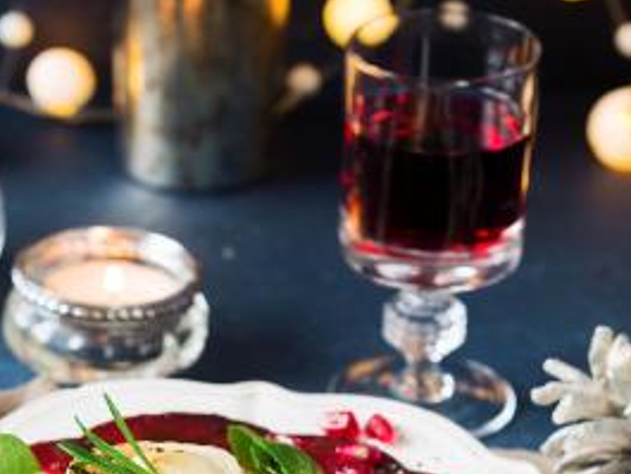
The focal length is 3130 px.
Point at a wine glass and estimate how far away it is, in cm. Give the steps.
Pixel: (439, 194)
Edges: (434, 408), (444, 3)
Apparent size = sqrt((444 - 434)^2 + (408 - 3)^2) = 405 px
Actual size: about 14.1 cm
Distance = focal length * actual size / apparent size = 3130 * 14.1 / 405 = 109.0 cm
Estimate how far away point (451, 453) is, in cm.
102.0
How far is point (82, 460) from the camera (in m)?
0.94
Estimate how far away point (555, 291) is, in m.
1.21
